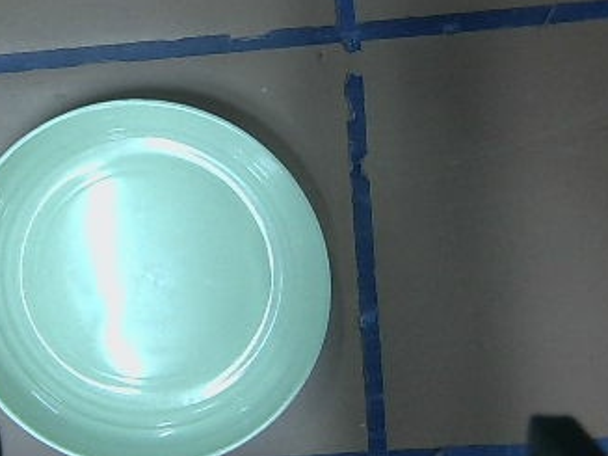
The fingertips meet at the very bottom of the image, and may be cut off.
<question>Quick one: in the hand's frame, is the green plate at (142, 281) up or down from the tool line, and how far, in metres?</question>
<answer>down 0.060 m</answer>
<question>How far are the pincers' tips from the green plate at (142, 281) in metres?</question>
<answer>~0.325 m</answer>
